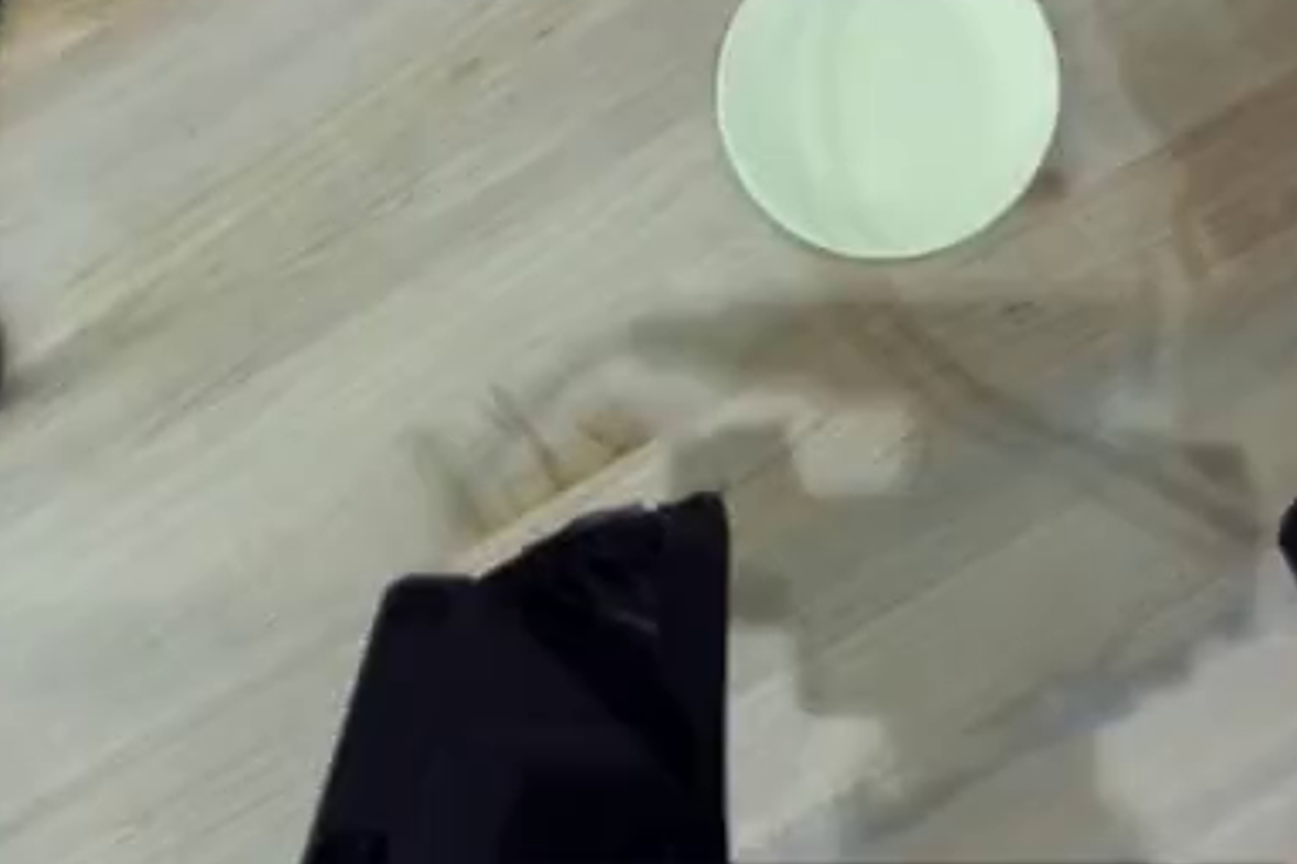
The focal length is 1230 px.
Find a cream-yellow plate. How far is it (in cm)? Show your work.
Location: (888, 89)
Endpoints: (716, 89), (1061, 89)
Size in pixels = 1061 − 716 = 345 px
Real size ≈ 11.6 cm
Depth = focal length × real size ÷ size in pixels = 1230 × 11.6 ÷ 345 = 41.4 cm
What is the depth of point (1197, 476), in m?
0.415
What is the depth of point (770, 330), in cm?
42.6
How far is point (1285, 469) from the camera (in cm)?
41.3
